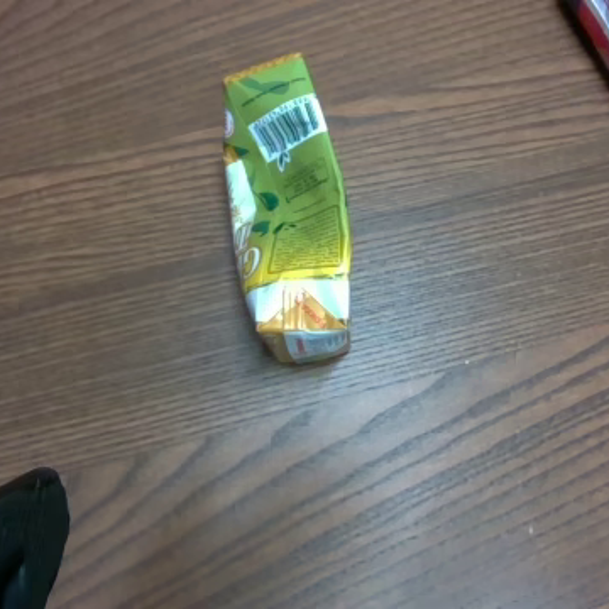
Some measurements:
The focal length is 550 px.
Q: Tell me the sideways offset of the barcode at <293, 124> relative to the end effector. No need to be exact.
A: Left: 2cm
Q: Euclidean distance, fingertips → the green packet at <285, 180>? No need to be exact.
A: About 17cm
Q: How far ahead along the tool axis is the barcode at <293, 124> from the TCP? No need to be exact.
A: About 18cm
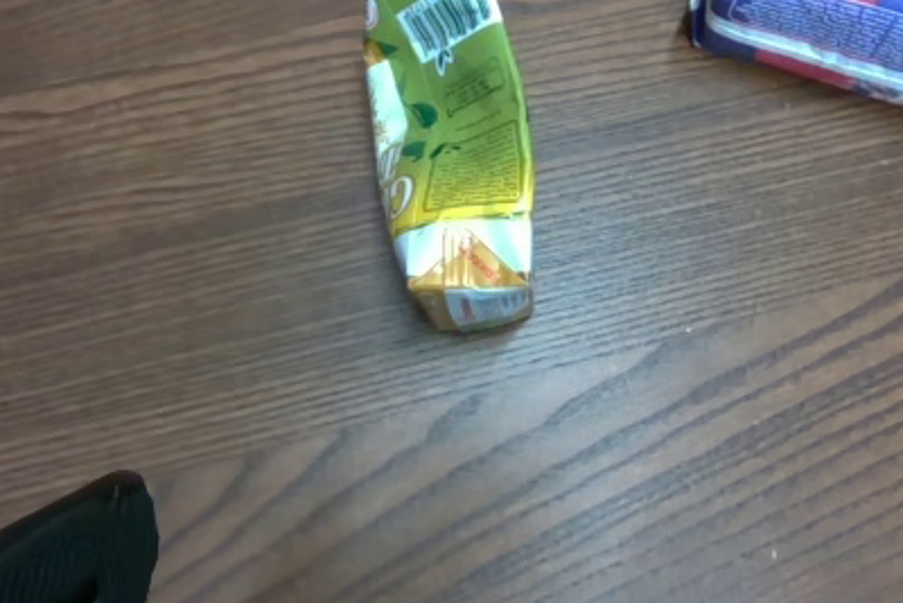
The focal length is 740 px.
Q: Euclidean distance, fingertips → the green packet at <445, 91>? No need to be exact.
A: About 17cm
